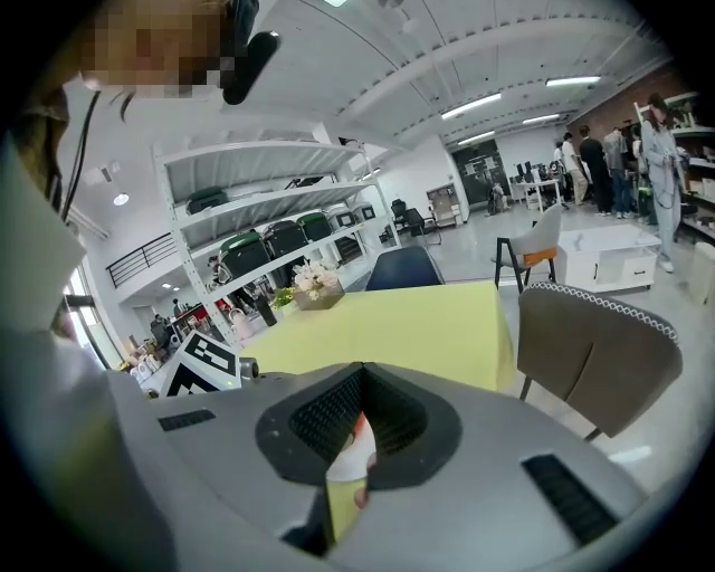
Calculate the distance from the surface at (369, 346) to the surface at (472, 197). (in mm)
6568 mm
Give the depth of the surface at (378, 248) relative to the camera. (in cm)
246 cm
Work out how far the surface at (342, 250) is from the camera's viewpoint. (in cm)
505 cm
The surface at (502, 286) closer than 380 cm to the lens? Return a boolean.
true
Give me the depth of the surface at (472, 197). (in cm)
484 cm
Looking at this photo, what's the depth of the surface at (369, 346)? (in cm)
38 cm
